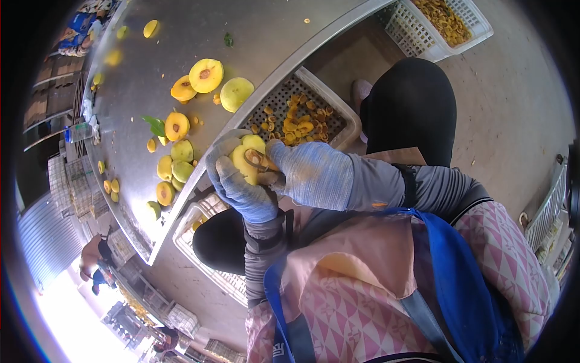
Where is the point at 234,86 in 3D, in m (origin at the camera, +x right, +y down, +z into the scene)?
(-0.113, -0.177, 0.279)

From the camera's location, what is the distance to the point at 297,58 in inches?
9.22

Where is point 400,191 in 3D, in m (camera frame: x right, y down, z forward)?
(0.130, 0.006, 0.211)

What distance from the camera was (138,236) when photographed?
60.4 cm

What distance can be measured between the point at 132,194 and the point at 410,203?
865mm

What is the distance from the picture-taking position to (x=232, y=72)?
30.6 cm

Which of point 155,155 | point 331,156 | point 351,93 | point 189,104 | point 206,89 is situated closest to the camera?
point 331,156

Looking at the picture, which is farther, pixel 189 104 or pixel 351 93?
pixel 351 93

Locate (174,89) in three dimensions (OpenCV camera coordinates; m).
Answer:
(-0.264, -0.207, 0.289)

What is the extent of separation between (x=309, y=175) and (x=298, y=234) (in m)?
0.24

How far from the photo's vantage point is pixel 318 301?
199mm

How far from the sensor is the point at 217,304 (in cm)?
139.1

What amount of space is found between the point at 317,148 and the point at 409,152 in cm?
14.5

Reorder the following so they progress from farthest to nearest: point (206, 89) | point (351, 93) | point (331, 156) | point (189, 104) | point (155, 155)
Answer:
point (351, 93)
point (155, 155)
point (189, 104)
point (206, 89)
point (331, 156)

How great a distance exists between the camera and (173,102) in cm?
35.1

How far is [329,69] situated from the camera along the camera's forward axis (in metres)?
0.61

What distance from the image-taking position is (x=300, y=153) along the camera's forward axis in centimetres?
21.0

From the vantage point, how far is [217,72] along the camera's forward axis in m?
0.28

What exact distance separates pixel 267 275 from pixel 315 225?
0.16 metres

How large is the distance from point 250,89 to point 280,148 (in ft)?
0.53

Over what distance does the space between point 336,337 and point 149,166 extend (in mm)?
627

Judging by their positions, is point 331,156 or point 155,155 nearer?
point 331,156
